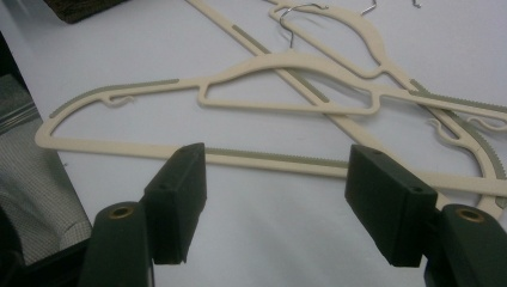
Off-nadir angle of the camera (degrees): 33
